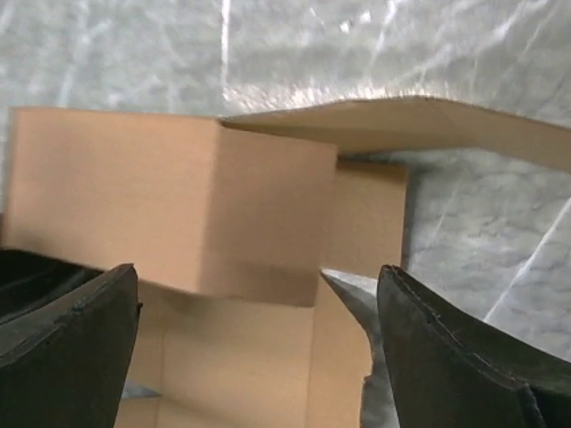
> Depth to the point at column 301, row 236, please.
Approximately 17.8 centimeters.
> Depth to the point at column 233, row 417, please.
Approximately 30.7 centimeters.
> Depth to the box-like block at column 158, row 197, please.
Approximately 18.2 centimeters.
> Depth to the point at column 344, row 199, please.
Approximately 26.1 centimeters.
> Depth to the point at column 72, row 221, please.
Approximately 20.1 centimeters.
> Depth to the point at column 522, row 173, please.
Approximately 22.4 centimeters.
